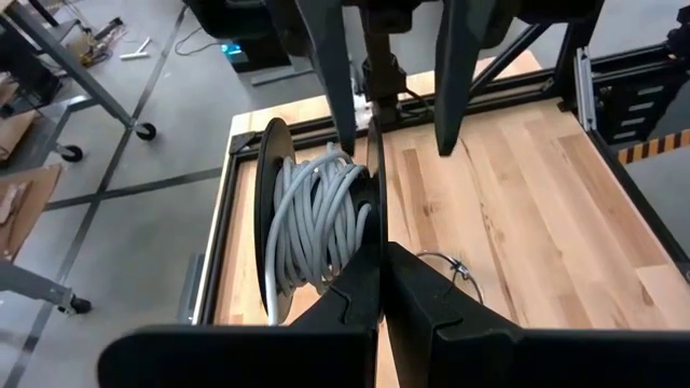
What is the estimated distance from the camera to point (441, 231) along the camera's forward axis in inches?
24.03

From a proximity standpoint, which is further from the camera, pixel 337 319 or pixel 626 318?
pixel 626 318

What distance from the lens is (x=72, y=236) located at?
2.03 metres

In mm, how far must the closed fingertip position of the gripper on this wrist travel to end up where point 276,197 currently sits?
39

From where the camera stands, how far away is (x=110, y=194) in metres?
2.16

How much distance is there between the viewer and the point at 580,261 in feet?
1.73

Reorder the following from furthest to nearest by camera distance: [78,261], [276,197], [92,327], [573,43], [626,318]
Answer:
[78,261] > [92,327] > [573,43] > [626,318] > [276,197]

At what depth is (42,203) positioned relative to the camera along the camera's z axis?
1.56 metres

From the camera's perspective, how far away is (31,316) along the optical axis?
5.780 feet

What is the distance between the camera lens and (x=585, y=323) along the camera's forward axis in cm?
47.9

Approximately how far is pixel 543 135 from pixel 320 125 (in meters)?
0.47

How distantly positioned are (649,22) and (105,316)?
335.0cm

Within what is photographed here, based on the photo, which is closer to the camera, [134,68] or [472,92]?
[472,92]

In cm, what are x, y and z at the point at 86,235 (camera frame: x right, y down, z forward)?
(-150.8, 22.3, 200.3)

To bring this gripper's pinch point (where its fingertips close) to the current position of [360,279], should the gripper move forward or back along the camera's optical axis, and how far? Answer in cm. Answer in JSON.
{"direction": "back", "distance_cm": 3.3}

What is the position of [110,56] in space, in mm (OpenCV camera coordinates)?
(-2286, -1356, 3338)

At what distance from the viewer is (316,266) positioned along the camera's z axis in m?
0.11

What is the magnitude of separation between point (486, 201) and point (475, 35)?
1.801 feet

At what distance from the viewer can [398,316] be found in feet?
0.28

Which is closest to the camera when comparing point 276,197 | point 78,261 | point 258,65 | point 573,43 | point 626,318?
point 276,197

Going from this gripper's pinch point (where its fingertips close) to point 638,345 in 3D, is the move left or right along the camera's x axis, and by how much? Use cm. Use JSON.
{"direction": "right", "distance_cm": 1.9}

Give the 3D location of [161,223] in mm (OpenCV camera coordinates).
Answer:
(-1028, 148, 1921)

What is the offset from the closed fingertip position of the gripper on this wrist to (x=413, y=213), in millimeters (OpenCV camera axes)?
(112, 12, 535)

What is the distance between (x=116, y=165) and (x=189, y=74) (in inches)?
36.63

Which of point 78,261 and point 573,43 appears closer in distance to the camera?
point 573,43

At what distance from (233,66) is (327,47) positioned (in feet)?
8.98

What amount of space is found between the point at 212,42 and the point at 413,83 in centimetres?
275.8
